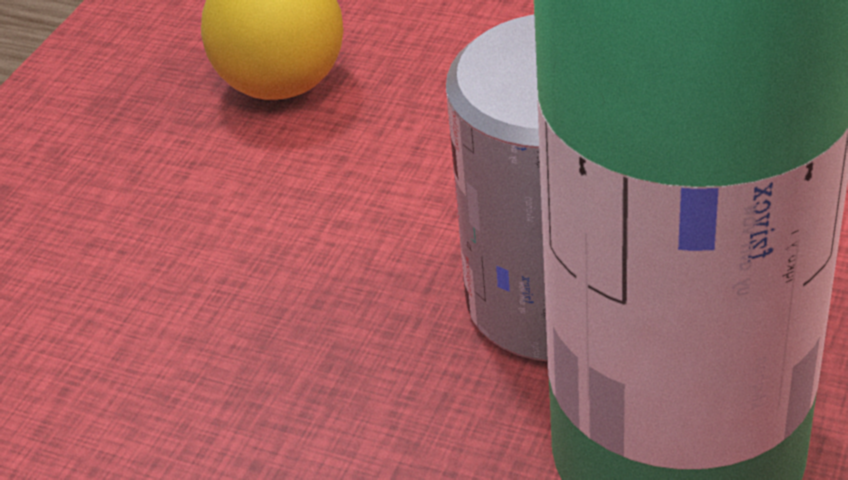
Q1. Give the 3D distance separating pixel (564, 211) and pixel (411, 189).
A1. I'd say 0.218 m.

Q2. Give the 3D distance separating pixel (407, 391) and pixel (629, 334).
A2. I'd say 0.139 m.

Q3. Give the 3D distance separating pixel (538, 172) and pixel (260, 318).
A3. I'd say 0.149 m.

